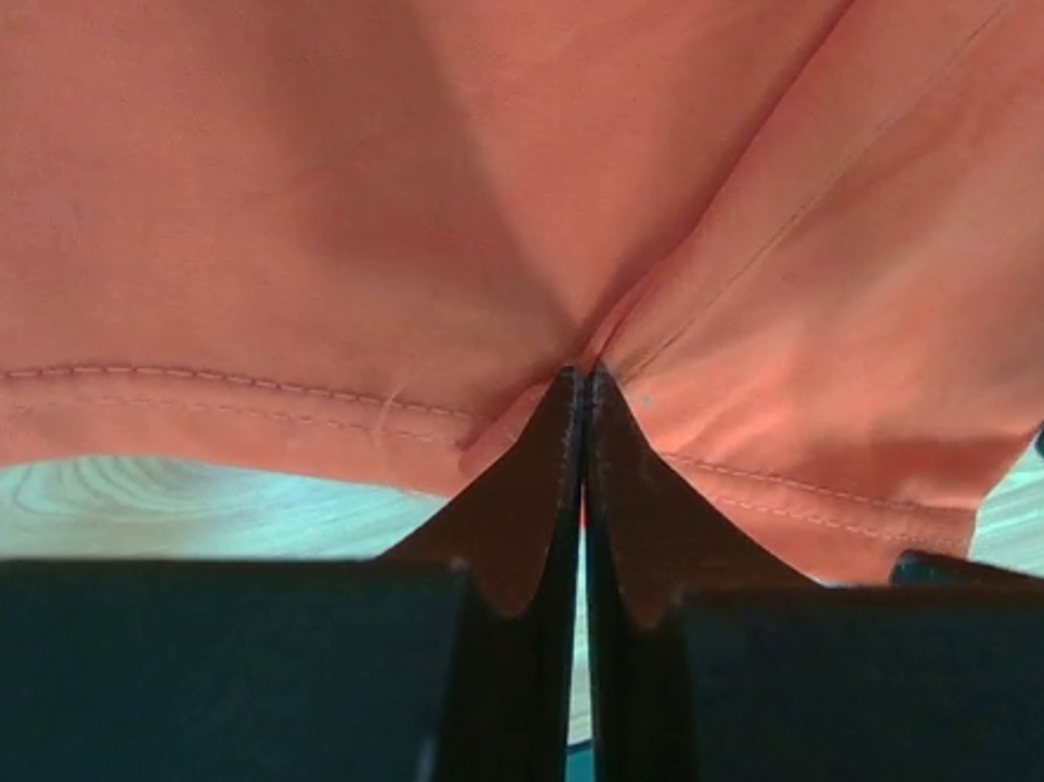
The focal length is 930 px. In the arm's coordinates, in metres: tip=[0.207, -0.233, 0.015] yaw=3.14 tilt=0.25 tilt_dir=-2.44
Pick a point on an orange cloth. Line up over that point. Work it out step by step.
Orange cloth: at (315, 67)
Going straight down, the gripper lands at: (581, 389)
Error right in the image ≈ -0.031 m
Error up in the image ≈ 0.061 m
Image right, in the arm's axes = (cos(yaw), sin(yaw)) = (cos(3.14), sin(3.14)) = (-1.000, 0.002)
Image up, in the arm's axes = (-sin(yaw), cos(yaw)) = (-0.002, -1.000)
Move = error right × image right + error up × image up = -0.031 × (-1.000, 0.002) + 0.061 × (-0.002, -1.000) = (0.031, -0.061) m
New position = tip + move = (0.207, -0.233) + (0.031, -0.061) = (0.238, -0.294) m
Distance to move = √(0.031² + (-0.061)²) = 0.068 m
Lined up already (within 0.02 m)? 0.068 ≥ 0.02, so no
